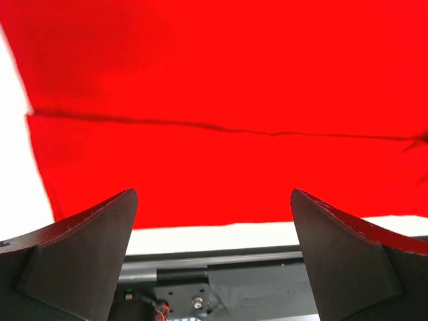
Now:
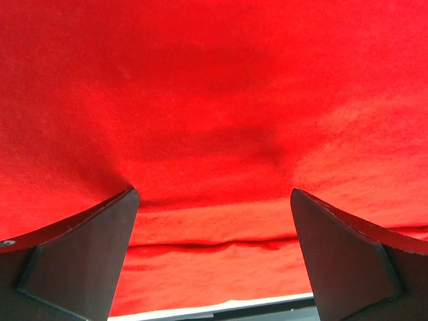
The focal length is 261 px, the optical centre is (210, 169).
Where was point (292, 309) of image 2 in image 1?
[282, 265]
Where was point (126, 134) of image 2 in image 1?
out of view
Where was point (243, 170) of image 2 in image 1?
[253, 48]
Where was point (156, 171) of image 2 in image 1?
[193, 35]
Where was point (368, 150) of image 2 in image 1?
[340, 46]
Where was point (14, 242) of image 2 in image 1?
on the gripper
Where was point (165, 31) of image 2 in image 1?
out of view
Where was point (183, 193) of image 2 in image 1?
[208, 64]
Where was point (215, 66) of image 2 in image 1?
out of view
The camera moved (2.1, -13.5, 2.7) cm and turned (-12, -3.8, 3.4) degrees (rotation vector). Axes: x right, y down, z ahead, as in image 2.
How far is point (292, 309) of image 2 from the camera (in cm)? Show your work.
Same point in image 1: (282, 265)
Lens distortion: small
With the camera's turn undone = (282, 265) rotated by (12, 3.8, -3.4) degrees = (301, 203)
Shift in y = 203 − 309 = -106 px
Pixels from centre = 203 − 169 = 34 px
Depth = (focal length × move down − pixels from centre × move ahead) ÷ shift = (261 × (-13.5) − 34 × 2.7) ÷ (-106) = (-3523.5 − 91.8) ÷ (-106) = -3615.3 ÷ (-106) = 34.1 cm
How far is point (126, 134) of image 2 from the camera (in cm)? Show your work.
Same point in image 1: out of view, so can't triangulate
Depth by eye ≈ 11.8 cm
